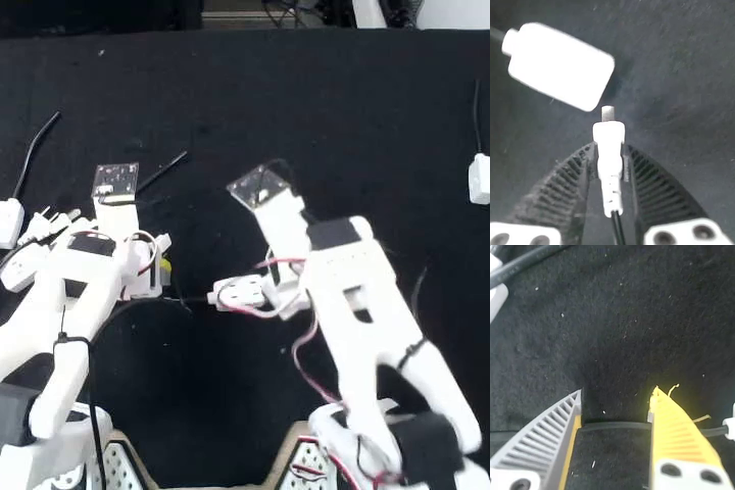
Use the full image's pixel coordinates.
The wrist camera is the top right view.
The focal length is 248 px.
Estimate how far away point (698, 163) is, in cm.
16.8
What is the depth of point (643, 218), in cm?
8.4
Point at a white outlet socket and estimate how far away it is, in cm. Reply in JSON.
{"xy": [559, 67], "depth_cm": 12.6}
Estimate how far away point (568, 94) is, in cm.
13.1
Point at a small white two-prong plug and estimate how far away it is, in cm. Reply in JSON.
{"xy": [609, 133], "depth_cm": 12.6}
